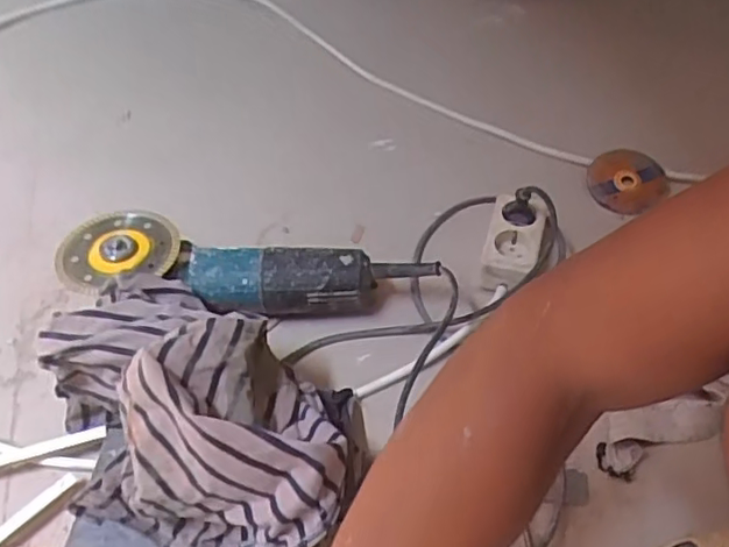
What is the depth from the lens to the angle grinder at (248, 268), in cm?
64.8
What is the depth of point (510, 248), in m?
0.690
